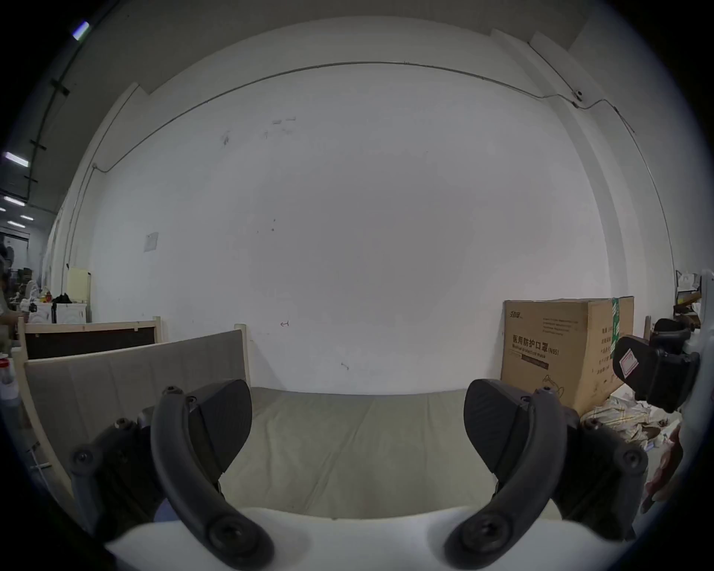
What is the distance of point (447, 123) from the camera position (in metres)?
1.103

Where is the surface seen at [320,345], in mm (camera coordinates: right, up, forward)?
(-197, -317, 1093)

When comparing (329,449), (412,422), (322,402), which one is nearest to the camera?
(329,449)

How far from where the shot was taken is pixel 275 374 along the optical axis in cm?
109.8

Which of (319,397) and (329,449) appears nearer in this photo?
(329,449)

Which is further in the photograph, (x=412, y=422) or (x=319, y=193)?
(x=319, y=193)

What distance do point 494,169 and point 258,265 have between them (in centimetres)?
162.6

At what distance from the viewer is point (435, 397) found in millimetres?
953

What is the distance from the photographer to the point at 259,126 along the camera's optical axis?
121.8 cm

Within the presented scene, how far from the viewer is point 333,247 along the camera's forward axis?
1120 mm

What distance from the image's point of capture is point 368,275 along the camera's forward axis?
1.100 meters

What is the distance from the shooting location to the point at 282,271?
1130 mm

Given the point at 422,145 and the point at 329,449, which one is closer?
the point at 329,449

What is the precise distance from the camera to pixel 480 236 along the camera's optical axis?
107.1 centimetres

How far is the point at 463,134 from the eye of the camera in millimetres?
1092

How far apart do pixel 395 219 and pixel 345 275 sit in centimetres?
41.1

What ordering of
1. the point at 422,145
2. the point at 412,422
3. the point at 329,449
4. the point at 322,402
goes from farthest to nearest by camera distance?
the point at 422,145 → the point at 322,402 → the point at 412,422 → the point at 329,449

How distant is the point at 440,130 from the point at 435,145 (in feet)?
0.518

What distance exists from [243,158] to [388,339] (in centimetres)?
155.8

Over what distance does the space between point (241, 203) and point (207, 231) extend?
31.9 cm

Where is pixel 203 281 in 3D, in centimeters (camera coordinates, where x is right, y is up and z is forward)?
(-101.9, 3.6, 116.3)

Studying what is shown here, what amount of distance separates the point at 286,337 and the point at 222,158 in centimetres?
143.5

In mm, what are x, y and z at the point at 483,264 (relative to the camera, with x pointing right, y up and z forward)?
(716, 128, 1063)
